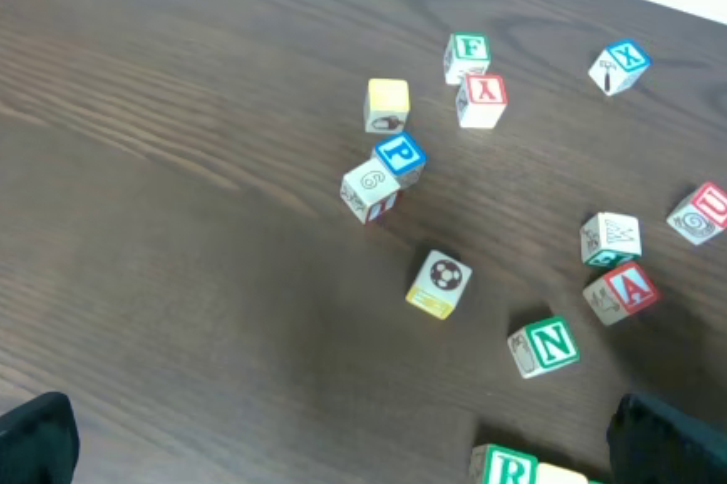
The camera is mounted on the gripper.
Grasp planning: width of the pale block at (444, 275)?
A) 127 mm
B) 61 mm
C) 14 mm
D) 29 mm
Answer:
D
